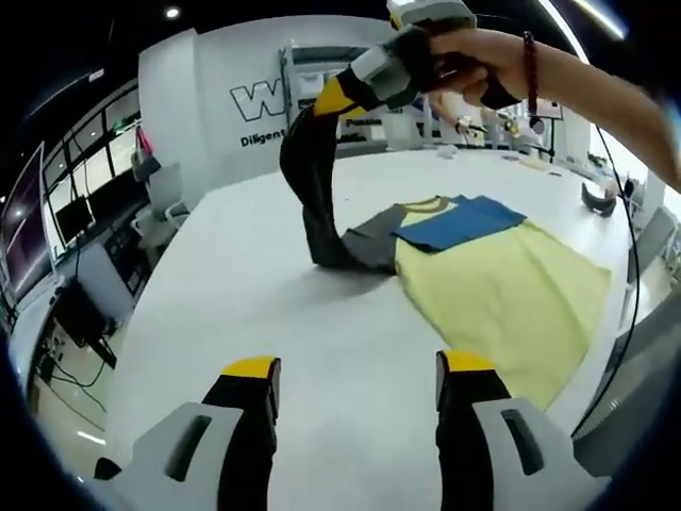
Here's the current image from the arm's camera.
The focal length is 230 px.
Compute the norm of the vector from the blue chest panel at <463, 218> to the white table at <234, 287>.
approximately 41.7cm
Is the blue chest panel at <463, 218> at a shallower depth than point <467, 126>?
yes
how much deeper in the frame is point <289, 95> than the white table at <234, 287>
approximately 176.8cm
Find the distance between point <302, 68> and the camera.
approximately 194.6cm
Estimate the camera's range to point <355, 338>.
approximately 21.4cm
